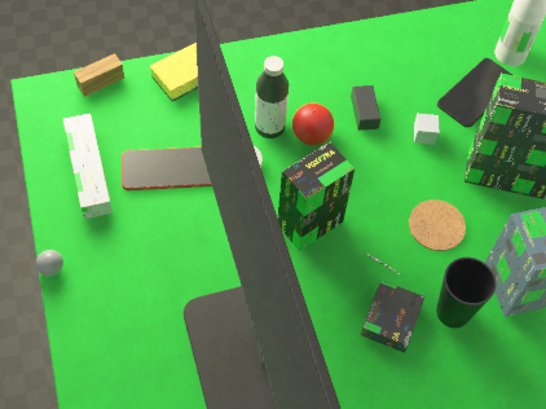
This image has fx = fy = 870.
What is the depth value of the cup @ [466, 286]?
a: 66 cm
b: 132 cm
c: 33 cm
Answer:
b
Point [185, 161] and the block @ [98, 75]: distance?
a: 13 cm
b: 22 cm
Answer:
b
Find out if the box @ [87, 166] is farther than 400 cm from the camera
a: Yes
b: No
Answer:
b
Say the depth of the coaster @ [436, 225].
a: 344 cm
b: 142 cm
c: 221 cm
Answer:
b
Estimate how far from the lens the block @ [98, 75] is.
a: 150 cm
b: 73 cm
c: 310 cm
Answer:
a
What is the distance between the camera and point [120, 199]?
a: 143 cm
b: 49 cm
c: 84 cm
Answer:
a
